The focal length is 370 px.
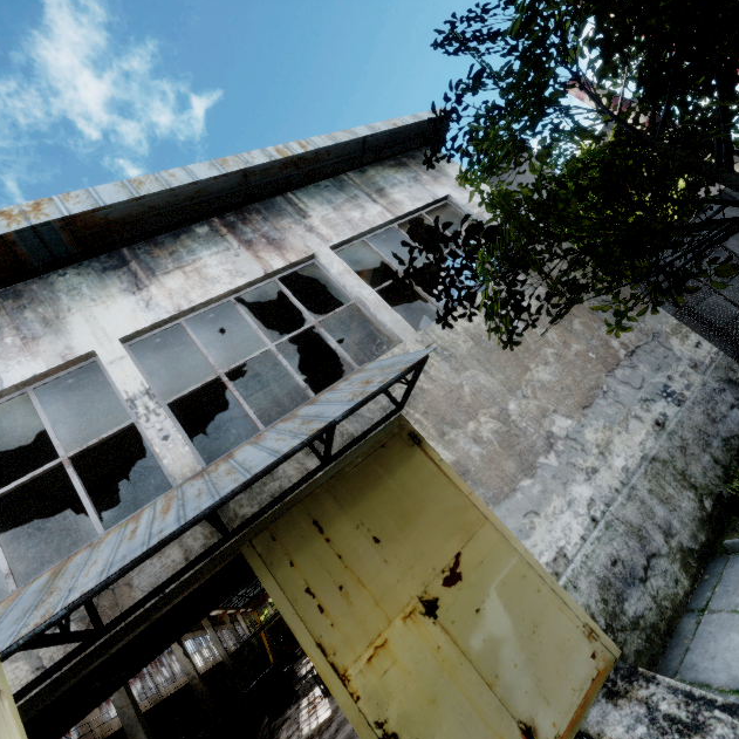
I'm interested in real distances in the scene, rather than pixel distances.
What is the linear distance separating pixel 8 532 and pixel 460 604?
12.7 metres

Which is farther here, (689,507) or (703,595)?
(689,507)

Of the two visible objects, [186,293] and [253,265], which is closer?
[186,293]

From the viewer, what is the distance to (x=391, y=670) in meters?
4.12

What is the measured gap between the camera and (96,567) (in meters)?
3.24

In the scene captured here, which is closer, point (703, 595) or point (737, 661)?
point (737, 661)

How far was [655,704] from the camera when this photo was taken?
3822 millimetres

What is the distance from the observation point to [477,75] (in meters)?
5.61

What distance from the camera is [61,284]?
6.19 m

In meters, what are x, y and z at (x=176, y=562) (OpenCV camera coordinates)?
(-2.26, 2.26, 4.37)

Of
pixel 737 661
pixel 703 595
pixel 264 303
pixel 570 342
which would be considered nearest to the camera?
pixel 737 661

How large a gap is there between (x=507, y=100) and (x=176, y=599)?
28.1 feet

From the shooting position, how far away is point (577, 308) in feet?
25.5

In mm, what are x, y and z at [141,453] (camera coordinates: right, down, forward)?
(-7389, 2727, 12090)

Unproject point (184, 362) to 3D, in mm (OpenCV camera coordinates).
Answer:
(-5131, -194, 10374)

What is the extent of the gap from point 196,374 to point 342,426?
23.9ft

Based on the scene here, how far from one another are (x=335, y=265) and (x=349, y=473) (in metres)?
4.14

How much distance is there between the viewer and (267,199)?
8.14 metres

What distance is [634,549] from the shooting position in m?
5.26

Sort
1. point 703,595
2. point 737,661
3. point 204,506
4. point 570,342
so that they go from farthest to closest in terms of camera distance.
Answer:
point 570,342 > point 703,595 > point 737,661 > point 204,506

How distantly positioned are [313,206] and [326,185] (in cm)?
88

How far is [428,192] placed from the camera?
9.20 metres

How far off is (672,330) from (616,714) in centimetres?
698
